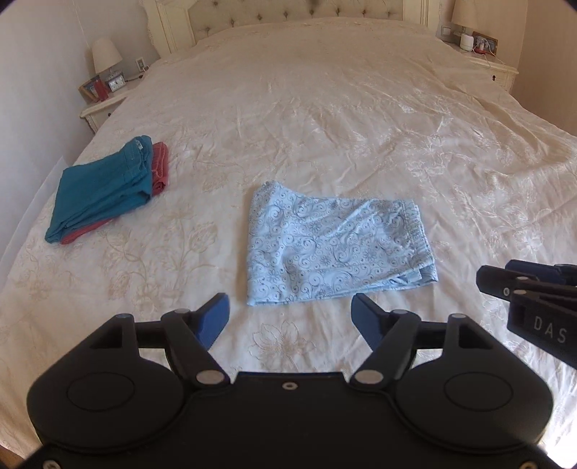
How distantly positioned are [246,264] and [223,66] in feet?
3.227

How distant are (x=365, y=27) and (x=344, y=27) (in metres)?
0.118

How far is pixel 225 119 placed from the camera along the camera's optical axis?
670 millimetres

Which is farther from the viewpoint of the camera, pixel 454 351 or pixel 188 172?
pixel 188 172

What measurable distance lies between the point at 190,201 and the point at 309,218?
0.772 ft

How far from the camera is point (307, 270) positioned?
15.07 inches

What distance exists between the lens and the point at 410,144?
53.7 centimetres

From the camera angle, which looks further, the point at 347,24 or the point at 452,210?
the point at 347,24

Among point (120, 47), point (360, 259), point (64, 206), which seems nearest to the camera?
point (360, 259)

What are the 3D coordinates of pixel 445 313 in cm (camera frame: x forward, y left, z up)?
(31.4, -21.3, -10.5)

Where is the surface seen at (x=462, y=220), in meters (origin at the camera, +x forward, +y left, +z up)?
(0.407, -0.305, 0.028)

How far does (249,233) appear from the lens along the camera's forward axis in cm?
42.7

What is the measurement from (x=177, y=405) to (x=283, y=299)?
12.54 inches

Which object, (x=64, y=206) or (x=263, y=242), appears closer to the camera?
(x=263, y=242)

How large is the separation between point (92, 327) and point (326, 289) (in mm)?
400

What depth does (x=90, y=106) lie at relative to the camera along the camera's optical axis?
4.151 ft

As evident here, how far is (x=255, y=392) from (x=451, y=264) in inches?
15.77

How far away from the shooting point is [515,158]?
46.1 centimetres

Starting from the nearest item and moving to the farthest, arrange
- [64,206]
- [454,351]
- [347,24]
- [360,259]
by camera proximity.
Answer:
[454,351]
[360,259]
[64,206]
[347,24]

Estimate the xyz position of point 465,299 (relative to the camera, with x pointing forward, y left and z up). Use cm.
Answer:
(31.8, -25.0, -9.1)

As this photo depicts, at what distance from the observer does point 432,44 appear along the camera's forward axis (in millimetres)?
964

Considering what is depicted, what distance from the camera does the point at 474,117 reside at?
23.02 inches

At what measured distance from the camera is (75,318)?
357 millimetres
